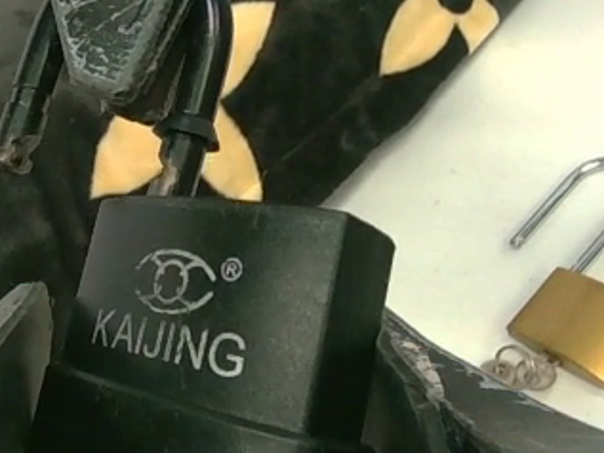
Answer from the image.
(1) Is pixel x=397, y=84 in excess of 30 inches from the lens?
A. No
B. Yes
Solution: A
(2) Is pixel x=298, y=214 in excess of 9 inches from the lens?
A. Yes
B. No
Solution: B
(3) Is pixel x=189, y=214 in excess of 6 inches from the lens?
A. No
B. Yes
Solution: A
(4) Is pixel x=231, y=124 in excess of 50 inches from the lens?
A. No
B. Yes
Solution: A
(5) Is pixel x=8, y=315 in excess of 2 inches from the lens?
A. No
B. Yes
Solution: B
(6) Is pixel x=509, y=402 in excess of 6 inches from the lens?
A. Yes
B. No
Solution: B
